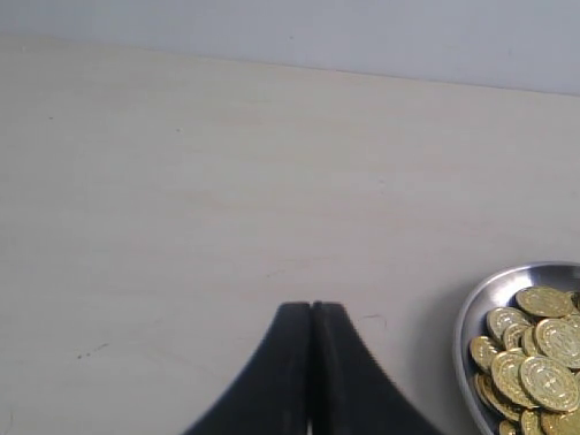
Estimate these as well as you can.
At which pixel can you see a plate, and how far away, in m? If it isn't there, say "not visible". (477, 308), 0.349 metres
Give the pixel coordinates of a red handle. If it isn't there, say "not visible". not visible
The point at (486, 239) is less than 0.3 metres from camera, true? no
